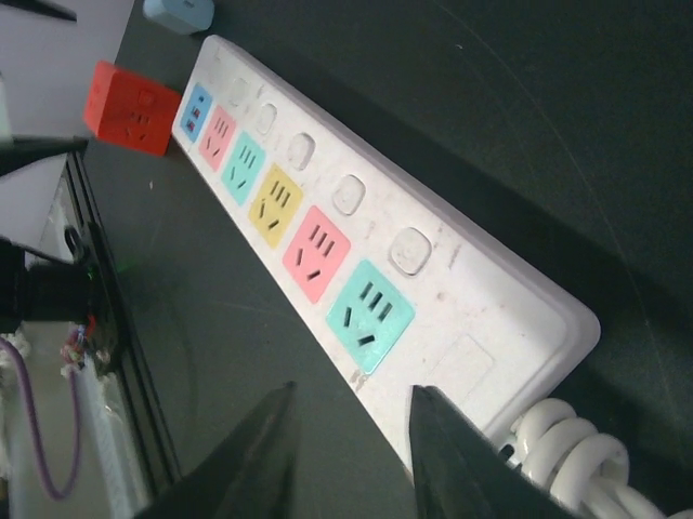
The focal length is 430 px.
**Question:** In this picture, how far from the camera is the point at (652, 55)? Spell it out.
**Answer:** thirteen centimetres

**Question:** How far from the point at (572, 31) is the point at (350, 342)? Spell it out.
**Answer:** fourteen centimetres

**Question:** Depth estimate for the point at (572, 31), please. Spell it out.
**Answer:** fifteen centimetres

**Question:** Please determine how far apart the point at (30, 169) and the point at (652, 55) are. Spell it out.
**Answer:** seventy-eight centimetres

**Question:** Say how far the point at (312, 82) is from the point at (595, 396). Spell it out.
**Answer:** twenty-two centimetres

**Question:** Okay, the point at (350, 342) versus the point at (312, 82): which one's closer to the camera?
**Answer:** the point at (350, 342)

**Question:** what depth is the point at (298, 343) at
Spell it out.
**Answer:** twenty-four centimetres

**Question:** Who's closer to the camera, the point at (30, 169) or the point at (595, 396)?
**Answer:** the point at (595, 396)

